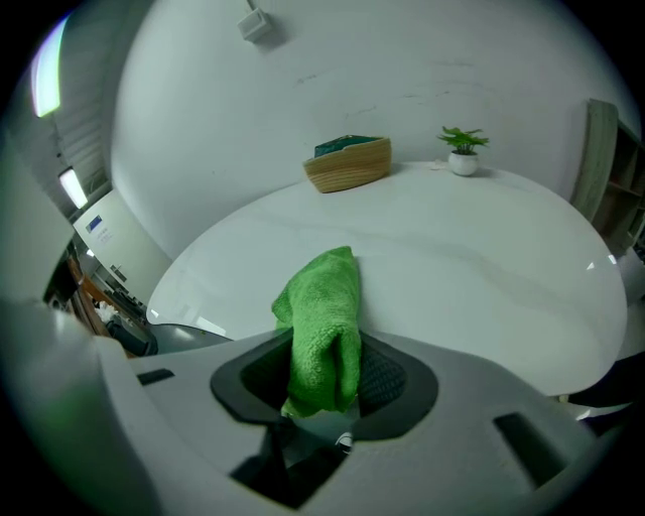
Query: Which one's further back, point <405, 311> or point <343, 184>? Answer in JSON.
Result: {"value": "point <343, 184>"}
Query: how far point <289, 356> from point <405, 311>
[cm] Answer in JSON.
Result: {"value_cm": 9.6}
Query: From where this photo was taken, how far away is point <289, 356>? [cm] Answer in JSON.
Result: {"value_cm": 9.0}
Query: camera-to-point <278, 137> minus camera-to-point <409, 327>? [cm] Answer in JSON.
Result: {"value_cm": 34.6}
